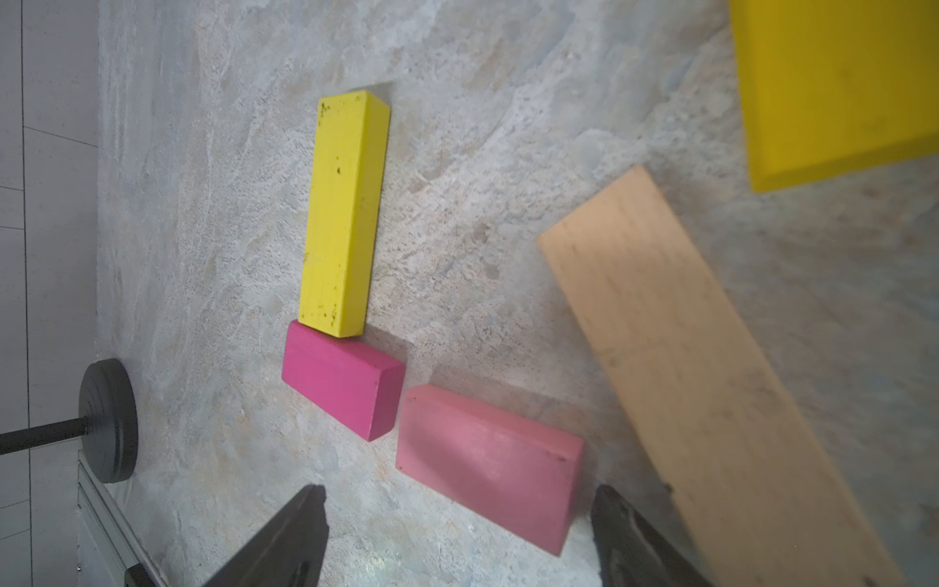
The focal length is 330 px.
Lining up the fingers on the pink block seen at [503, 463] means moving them 1.4 cm to the right and 0.5 cm up.
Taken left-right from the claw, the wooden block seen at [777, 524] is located 6.7 cm to the right.
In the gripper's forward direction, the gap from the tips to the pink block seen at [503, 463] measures 0.7 cm.
